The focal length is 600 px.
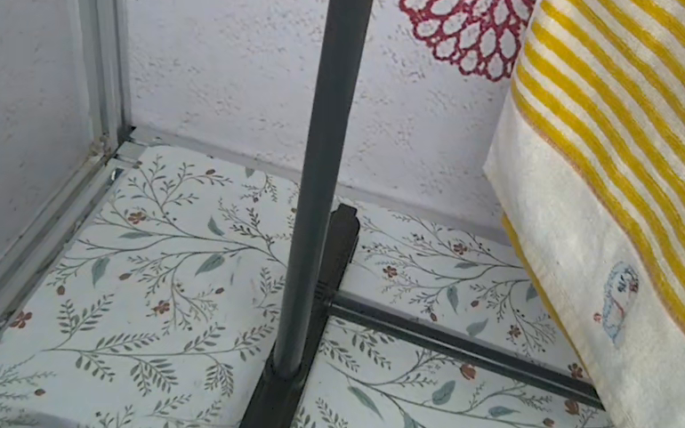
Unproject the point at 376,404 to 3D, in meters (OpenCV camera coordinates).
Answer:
(0.033, 0.154, 0.535)

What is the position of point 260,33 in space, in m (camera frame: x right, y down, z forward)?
(-0.088, -0.191, 0.682)

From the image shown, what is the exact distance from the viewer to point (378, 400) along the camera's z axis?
537 mm

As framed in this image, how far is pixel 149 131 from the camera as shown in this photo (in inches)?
28.33

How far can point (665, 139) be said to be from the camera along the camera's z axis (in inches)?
12.36

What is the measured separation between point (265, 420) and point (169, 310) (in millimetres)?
151

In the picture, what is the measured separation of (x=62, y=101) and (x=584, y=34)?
0.50 meters

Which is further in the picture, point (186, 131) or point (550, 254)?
point (186, 131)

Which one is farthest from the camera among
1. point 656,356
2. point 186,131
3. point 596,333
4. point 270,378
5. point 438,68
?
point 186,131

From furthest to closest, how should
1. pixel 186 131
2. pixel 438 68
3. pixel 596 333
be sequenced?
1. pixel 186 131
2. pixel 438 68
3. pixel 596 333

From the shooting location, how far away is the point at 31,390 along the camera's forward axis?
51.1cm

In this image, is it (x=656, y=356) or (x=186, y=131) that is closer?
(x=656, y=356)

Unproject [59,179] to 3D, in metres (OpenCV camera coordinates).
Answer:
(-0.277, -0.036, 0.663)

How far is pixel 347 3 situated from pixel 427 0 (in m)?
0.31

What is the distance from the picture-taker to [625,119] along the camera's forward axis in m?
0.34

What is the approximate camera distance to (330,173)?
38.6 centimetres

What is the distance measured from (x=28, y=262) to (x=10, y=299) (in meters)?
0.04

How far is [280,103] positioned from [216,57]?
0.09 m

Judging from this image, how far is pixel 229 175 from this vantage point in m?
0.69

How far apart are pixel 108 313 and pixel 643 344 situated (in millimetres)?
436

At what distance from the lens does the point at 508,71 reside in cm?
61.0

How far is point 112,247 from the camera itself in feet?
2.01

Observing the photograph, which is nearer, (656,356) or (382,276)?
(656,356)
